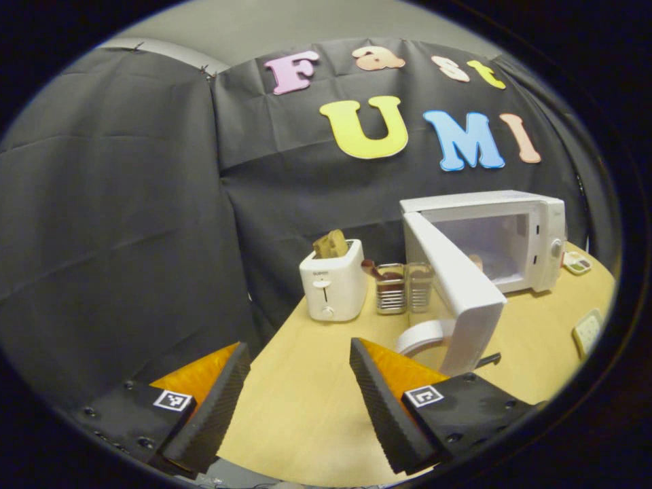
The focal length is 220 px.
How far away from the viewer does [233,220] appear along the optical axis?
2.651 feet

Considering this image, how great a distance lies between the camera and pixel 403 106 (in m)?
0.71

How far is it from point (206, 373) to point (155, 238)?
2.061 ft

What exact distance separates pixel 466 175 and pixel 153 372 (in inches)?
55.02

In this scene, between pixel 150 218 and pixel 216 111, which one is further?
pixel 216 111

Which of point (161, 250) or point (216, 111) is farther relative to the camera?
point (216, 111)

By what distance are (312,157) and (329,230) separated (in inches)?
12.86

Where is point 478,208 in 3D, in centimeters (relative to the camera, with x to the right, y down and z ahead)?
(32.0, -8.5, 36.4)

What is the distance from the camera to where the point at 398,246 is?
2.607 feet

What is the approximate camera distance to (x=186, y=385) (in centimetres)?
6.7

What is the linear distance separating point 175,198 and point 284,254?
478 mm

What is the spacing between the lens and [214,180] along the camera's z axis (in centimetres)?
74.1

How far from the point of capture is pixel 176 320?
0.52m

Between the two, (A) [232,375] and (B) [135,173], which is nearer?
(A) [232,375]

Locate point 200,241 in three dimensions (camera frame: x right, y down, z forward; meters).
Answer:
(-0.431, -0.013, 0.662)

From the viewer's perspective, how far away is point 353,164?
770 mm

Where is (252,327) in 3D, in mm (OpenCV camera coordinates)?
(-299, 398, 817)

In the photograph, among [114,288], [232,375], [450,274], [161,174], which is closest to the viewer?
[232,375]

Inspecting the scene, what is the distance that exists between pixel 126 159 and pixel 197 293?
0.57 meters

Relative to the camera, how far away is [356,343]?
13.6 centimetres

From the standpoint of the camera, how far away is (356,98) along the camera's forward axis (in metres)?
0.74

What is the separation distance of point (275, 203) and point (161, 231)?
43.8 centimetres

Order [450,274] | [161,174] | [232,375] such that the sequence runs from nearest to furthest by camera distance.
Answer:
[232,375]
[450,274]
[161,174]
